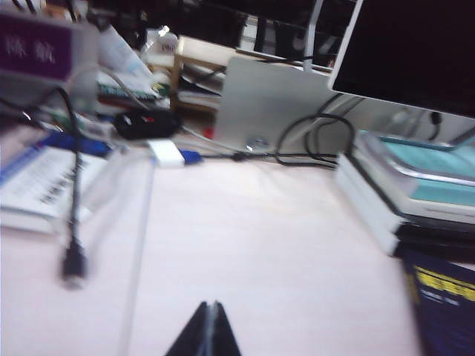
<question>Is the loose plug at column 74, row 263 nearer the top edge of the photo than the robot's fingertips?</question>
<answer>yes</answer>
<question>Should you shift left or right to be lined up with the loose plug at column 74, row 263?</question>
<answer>left</answer>
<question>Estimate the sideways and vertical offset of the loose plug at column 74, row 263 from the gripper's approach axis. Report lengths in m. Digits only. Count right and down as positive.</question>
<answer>[-0.143, 0.133]</answer>
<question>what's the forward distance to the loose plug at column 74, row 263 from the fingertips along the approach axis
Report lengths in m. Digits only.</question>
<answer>0.161</answer>
